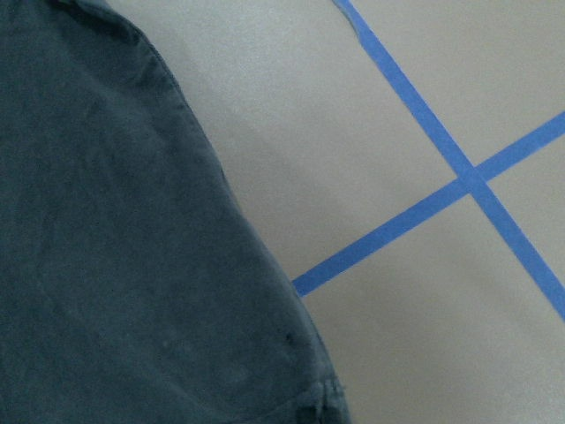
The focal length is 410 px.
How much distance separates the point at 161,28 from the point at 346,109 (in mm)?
127

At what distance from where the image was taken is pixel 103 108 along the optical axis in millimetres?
237

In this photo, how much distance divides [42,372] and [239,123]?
167 mm

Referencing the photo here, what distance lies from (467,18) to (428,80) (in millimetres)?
45

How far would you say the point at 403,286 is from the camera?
0.209 meters

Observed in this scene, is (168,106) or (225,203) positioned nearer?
(225,203)

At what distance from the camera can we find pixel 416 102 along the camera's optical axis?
0.747 feet

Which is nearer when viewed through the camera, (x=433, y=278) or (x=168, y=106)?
(x=433, y=278)

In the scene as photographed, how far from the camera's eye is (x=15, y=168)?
0.238m

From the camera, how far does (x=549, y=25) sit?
9.00 inches

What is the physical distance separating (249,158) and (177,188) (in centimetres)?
4.3

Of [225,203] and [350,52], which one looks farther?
[350,52]

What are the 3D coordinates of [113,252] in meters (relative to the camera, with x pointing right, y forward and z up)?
(-0.091, 0.219, -0.022)

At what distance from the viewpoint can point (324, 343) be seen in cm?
20.7

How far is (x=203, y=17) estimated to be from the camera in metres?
0.252

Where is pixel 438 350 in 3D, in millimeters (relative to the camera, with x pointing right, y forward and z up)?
(76, 201, -69)

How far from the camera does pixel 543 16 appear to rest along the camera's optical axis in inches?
9.05

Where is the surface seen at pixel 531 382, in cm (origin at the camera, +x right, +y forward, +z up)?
(11.8, 19.4, -8.2)

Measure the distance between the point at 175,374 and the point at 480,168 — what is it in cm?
18.9

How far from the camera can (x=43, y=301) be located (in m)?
0.215

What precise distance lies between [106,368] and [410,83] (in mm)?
221
